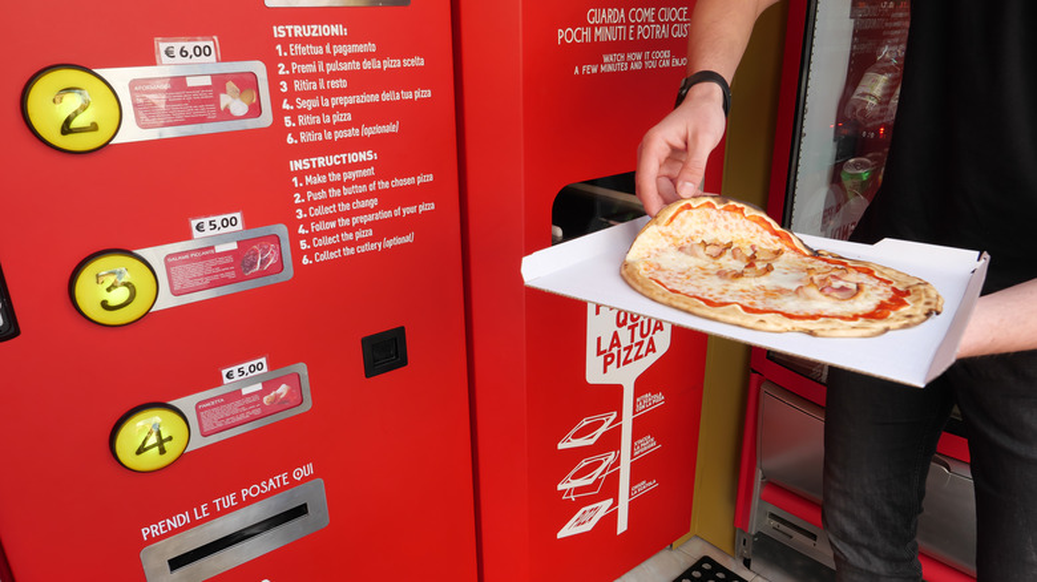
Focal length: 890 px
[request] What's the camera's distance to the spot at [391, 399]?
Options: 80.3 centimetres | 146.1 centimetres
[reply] 80.3 centimetres
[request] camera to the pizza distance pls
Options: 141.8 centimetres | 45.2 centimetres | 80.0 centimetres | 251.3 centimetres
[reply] 80.0 centimetres
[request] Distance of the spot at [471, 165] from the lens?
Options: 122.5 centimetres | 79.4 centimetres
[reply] 79.4 centimetres
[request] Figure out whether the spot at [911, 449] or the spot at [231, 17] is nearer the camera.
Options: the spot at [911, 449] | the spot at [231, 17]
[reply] the spot at [231, 17]
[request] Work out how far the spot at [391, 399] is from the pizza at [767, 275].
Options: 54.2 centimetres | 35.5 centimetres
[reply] 35.5 centimetres
